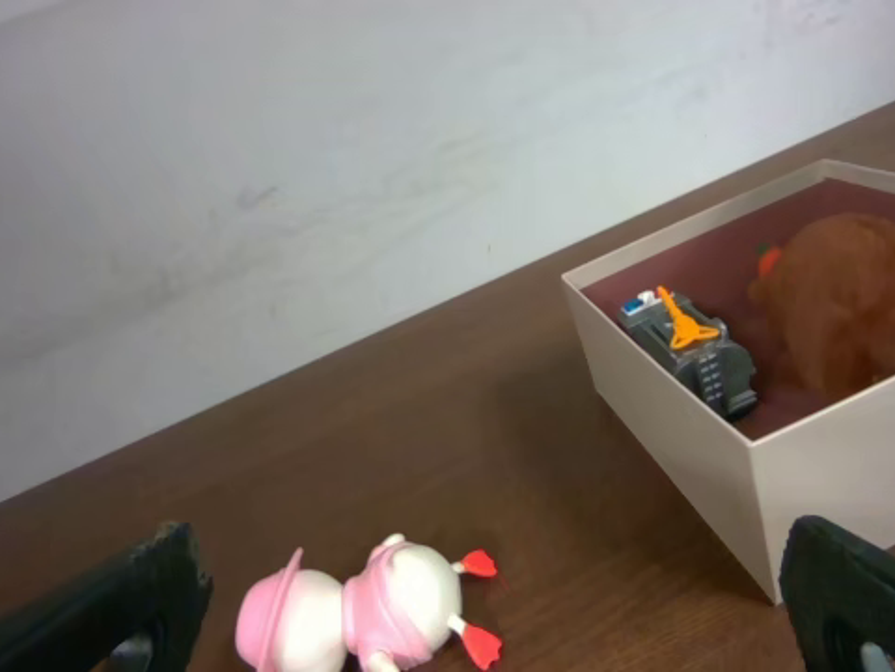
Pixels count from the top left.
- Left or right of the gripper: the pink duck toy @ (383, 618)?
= left
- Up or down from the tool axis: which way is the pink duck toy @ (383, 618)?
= down
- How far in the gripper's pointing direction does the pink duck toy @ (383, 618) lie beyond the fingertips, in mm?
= 116
